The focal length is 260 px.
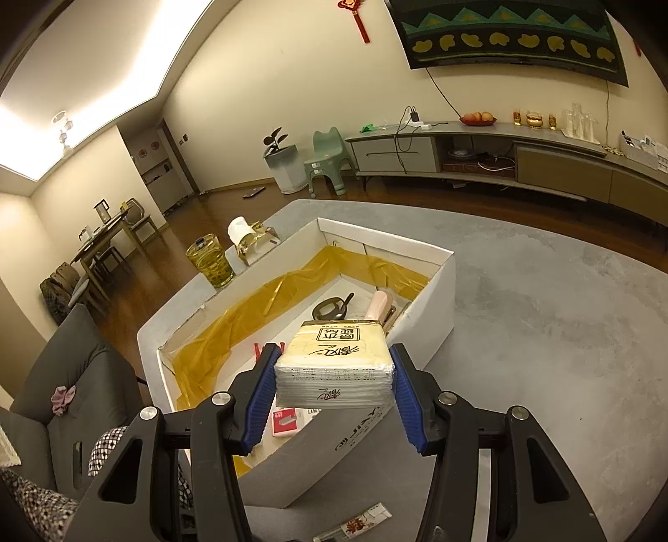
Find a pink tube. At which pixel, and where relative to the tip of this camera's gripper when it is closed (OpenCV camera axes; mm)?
(378, 304), offset (55, -8, 189)

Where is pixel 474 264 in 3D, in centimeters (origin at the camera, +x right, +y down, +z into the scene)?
(22.6, -2.9, 36.8)

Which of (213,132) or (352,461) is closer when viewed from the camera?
(352,461)

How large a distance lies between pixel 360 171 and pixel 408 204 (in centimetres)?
48.0

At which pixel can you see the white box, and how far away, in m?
(443, 300), 0.238 m

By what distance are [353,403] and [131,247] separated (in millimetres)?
4714

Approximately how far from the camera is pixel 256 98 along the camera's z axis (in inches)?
83.03

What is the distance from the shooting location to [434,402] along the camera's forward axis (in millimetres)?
73

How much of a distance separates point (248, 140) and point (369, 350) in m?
3.298

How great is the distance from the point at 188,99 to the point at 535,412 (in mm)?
4618

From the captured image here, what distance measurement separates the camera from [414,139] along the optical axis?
1272 millimetres

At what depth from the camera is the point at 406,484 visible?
0.600 ft

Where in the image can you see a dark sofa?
[79,384]

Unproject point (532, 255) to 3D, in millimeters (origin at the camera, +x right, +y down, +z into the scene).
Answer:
(333, -45, 333)

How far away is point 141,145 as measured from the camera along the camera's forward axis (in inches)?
148.47

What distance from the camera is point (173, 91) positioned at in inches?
108.85

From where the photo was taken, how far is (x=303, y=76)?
5.431 ft

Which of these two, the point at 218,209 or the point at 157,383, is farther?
the point at 218,209

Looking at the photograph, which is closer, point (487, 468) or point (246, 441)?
point (246, 441)

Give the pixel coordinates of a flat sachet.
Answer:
[359,521]

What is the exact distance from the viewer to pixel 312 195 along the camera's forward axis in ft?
6.869

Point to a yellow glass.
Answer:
[209,261]

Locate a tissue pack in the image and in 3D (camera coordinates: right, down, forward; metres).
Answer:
[336, 367], at (0.001, 0.034, 0.098)
